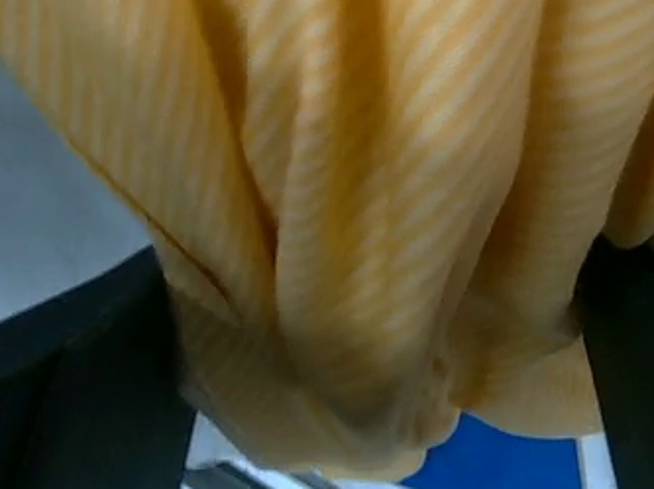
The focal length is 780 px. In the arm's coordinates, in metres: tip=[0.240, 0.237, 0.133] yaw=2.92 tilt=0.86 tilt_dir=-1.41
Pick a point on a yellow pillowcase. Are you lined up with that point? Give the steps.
Yellow pillowcase: at (425, 50)
Going straight down, the gripper lands at: (382, 235)
Error right in the image: about 0.030 m
Error up in the image: about 0.033 m
Image right, in the arm's axes = (cos(yaw), sin(yaw)) = (cos(2.92), sin(2.92)) = (-0.976, 0.220)
Image up, in the arm's axes = (-sin(yaw), cos(yaw)) = (-0.220, -0.976)
Move = error right * image right + error up * image up = 0.030 * (-0.976, 0.220) + 0.033 * (-0.220, -0.976) = (-0.037, -0.026) m
Target = tip + move = (0.240, 0.237) + (-0.037, -0.026) = (0.203, 0.211) m
Length of the move = sqrt((-0.037)^2 + (-0.026)^2) = 0.045 m
Lined up (within 0.02 m)? 0.045 >= 0.02, so no
